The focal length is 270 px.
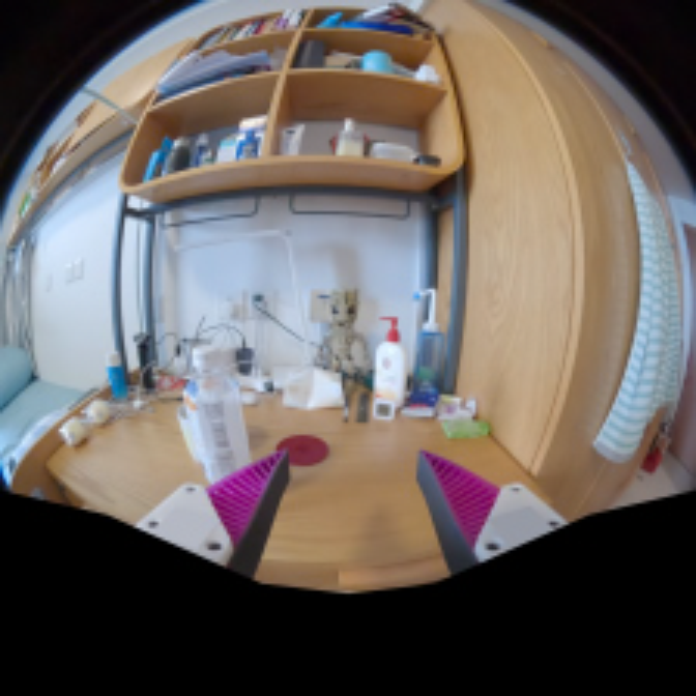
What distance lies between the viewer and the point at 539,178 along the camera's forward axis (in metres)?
0.27

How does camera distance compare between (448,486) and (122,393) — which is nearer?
(448,486)

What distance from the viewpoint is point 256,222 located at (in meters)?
0.67

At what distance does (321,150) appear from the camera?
1.995 ft

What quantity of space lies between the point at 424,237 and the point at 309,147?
16.55 inches

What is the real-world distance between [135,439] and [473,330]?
0.73 meters

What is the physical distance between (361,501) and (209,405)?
226 mm

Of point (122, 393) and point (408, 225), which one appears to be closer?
point (122, 393)

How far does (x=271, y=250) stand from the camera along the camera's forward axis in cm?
69.7

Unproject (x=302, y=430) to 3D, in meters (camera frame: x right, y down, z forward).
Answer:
(-0.088, 0.157, 0.487)

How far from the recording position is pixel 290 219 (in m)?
0.68

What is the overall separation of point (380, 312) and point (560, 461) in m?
0.60

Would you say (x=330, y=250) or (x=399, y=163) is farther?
(x=330, y=250)

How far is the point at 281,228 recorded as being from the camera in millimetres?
685

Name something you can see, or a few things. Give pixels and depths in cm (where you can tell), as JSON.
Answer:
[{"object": "cluttered wooden shelf", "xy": [302, 119], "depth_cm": 56.2}, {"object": "wooden tabletop", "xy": [343, 489], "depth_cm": 33.9}, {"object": "small dark red lid-like disc", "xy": [306, 455], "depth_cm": 40.8}, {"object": "clear plastic water bottle", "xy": [215, 414]}, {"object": "white pump bottle", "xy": [389, 368], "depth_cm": 56.1}, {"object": "small brown figurine", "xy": [337, 327], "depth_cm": 63.1}]

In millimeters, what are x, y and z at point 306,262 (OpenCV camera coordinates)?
(-120, -231, 716)

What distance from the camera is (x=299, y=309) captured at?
0.74 meters

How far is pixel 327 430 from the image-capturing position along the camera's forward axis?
19.28 inches
